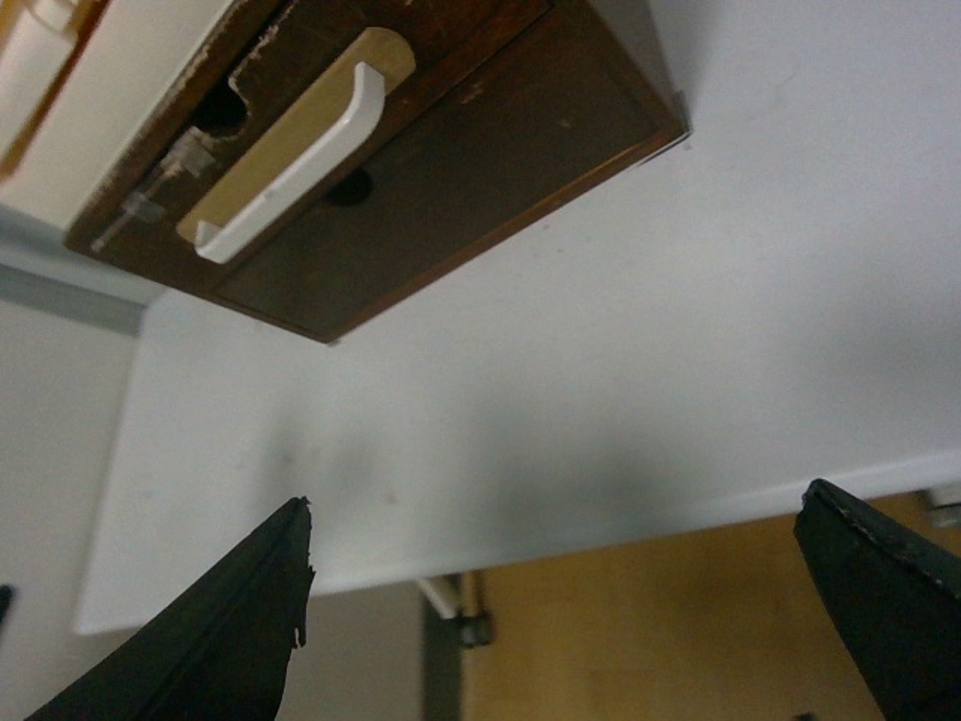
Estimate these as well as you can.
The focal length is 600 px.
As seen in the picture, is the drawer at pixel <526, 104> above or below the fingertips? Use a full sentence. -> In the picture, the drawer at pixel <526, 104> is above the fingertips.
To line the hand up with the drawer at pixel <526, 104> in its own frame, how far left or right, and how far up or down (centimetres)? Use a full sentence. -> The sideways and vertical offset from the gripper's axis to the drawer at pixel <526, 104> is 1.5 cm right and 3.3 cm up.
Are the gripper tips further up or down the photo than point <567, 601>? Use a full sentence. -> In the photo, the gripper tips appear further up.
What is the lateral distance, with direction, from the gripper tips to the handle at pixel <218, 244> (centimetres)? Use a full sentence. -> Lining my fingers up with the handle at pixel <218, 244> takes a sideways move of 16.4 cm left.
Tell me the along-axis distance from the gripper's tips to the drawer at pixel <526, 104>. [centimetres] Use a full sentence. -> Along the gripper's pointing direction, the drawer at pixel <526, 104> lies ahead of the fingertips by 26.4 cm.
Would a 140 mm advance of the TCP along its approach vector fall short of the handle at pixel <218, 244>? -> yes
